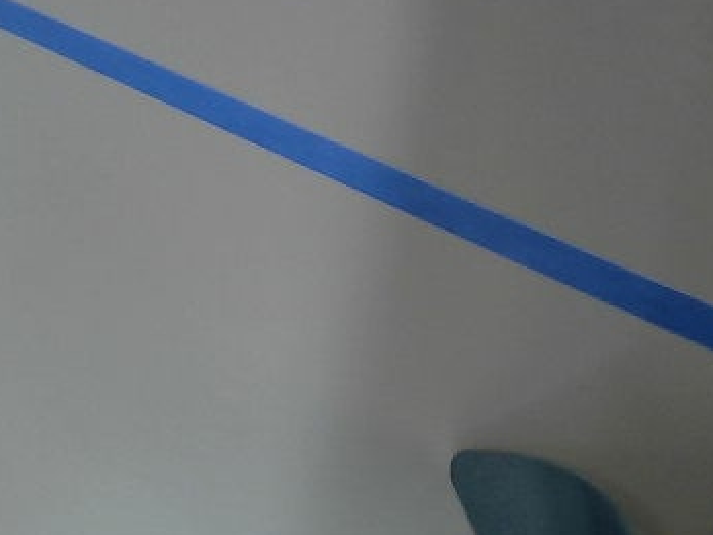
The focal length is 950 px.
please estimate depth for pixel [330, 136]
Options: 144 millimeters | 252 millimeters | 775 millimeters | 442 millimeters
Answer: 252 millimeters
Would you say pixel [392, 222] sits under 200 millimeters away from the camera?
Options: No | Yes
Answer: No
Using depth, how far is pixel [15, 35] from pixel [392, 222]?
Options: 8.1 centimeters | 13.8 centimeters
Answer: 13.8 centimeters
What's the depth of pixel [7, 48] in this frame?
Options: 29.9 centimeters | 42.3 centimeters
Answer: 29.9 centimeters
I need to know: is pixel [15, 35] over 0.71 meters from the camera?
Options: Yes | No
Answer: No
